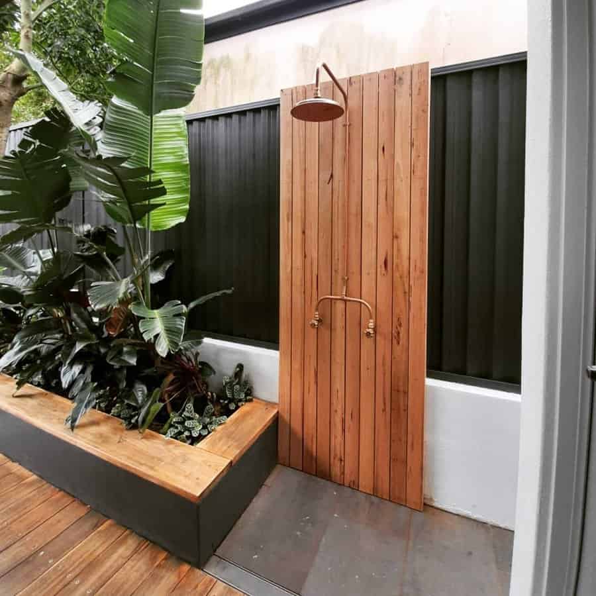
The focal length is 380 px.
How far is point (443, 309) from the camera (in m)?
1.988
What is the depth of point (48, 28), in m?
2.613
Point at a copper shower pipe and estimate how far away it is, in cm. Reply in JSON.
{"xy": [344, 293], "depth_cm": 203.4}
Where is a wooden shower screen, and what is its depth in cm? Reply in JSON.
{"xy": [385, 268], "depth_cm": 193.4}
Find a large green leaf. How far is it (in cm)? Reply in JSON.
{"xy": [153, 154], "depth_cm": 203.2}
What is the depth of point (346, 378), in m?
2.066
